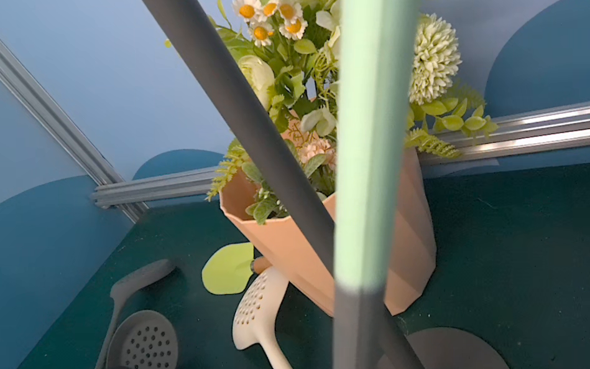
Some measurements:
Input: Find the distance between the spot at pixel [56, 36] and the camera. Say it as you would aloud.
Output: Seven hundred eleven millimetres.
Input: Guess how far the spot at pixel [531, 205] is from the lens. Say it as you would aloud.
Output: Four hundred fifty millimetres.
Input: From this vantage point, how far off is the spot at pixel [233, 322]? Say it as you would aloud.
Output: Five hundred sixty-five millimetres.
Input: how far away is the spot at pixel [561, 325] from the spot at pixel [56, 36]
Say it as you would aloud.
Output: Seven hundred eighty-eight millimetres.
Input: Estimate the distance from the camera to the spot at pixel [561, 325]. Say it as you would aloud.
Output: Three hundred forty-five millimetres.
